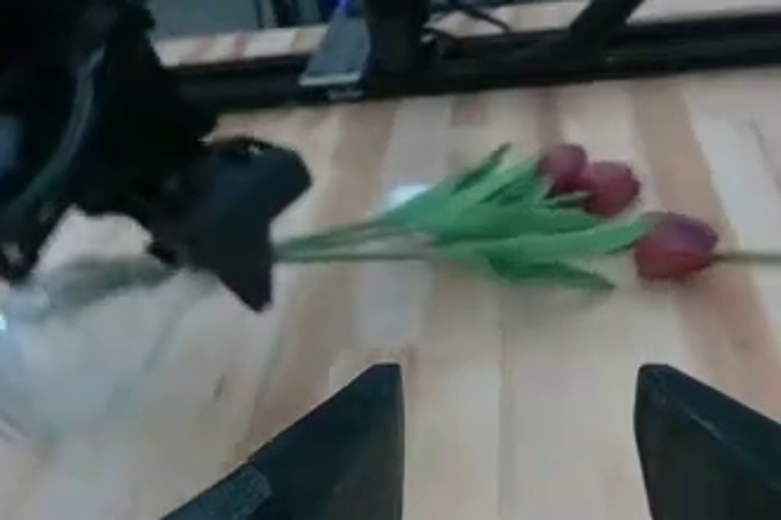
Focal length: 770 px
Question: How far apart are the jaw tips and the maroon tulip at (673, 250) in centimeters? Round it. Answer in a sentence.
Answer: Distance is 33 centimetres.

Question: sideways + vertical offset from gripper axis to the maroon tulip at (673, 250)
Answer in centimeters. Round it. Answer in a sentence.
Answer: Move 11 centimetres right and 8 centimetres down.

